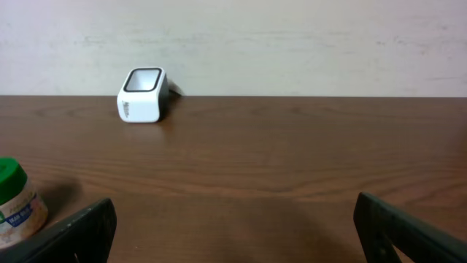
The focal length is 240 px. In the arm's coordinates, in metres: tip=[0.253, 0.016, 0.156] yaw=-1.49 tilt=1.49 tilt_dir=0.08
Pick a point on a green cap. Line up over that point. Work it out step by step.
Green cap: pixel (13, 177)
Where the gripper would land: below the picture
Error right in the picture ≈ -0.237 m
Error up in the picture ≈ 0.126 m
Picture right, in the arm's axes = (cos(yaw), sin(yaw)) = (cos(-1.49), sin(-1.49)) = (0.081, -0.997)
Picture up, in the arm's axes = (-sin(yaw), cos(yaw)) = (0.997, 0.081)
Move = error right × picture right + error up × picture up = -0.237 × (0.081, -0.997) + 0.126 × (0.997, 0.081) = (0.106, 0.246) m
Target = tip + move = (0.253, 0.016) + (0.106, 0.246) = (0.359, 0.262) m
Length of the move = √(0.106² + 0.246²) = 0.268 m
Lined up before the move (within 0.02 m)? 0.268 ≥ 0.02, so no
